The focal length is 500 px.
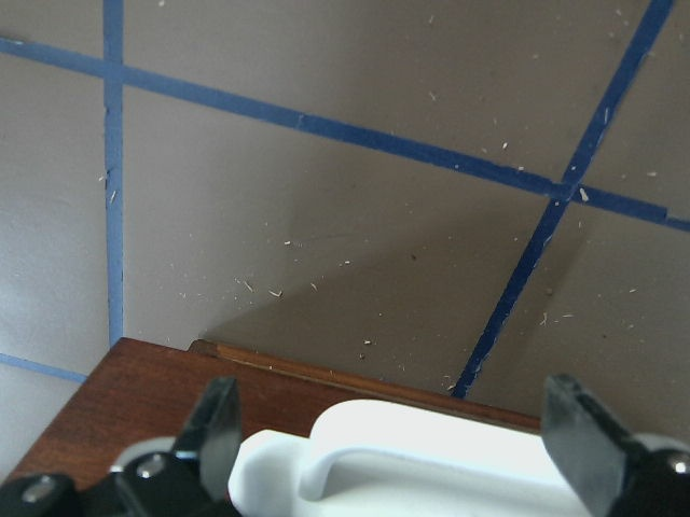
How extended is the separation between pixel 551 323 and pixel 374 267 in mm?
112

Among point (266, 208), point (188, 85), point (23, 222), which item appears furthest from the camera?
point (23, 222)

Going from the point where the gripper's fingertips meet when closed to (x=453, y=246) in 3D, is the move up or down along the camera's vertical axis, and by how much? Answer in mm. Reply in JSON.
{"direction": "up", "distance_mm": 45}

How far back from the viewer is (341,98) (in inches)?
9.79

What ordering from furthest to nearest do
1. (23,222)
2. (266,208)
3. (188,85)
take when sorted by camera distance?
(23,222), (266,208), (188,85)

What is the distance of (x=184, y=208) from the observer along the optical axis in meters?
0.291

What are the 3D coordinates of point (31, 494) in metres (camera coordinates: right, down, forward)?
(-0.057, 0.042, 0.089)

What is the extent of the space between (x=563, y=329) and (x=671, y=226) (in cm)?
8.3

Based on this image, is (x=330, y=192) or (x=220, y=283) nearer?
(x=330, y=192)

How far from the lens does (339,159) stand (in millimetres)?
265

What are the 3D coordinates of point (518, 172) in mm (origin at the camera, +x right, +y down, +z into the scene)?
(84, -43, 258)

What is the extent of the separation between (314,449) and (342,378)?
144mm

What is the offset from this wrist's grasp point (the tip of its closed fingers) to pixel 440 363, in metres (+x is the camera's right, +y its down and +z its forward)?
(0.045, 0.031, 0.170)

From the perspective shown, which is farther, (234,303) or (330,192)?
(234,303)

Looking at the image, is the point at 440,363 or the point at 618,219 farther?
the point at 440,363

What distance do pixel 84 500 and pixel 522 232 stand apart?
237mm

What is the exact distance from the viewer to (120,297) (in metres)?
0.332

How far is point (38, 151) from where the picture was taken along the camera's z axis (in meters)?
0.283

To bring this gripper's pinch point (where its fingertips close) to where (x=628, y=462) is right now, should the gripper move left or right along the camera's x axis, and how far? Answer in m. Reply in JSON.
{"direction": "right", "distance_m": 0.041}

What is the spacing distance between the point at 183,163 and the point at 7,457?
1.165 feet

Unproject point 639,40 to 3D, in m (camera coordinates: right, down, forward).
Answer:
(0.126, -0.096, 0.221)

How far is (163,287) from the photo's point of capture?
0.323 m

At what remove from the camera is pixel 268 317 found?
326 millimetres

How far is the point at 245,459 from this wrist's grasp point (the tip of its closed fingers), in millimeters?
71

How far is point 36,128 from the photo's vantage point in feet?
0.904

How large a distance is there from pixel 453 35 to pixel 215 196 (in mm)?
151

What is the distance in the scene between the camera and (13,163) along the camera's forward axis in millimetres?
289
